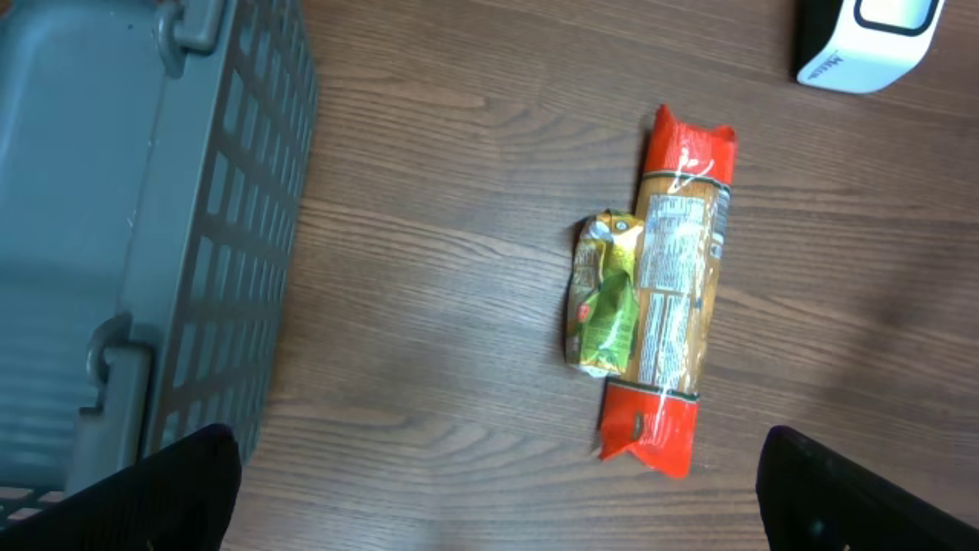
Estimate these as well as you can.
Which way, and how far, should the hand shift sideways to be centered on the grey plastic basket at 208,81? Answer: Something like 106mm left.
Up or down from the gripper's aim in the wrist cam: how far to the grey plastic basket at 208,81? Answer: Looks like 57mm up.
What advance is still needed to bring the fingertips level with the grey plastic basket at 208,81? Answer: 127mm or so.
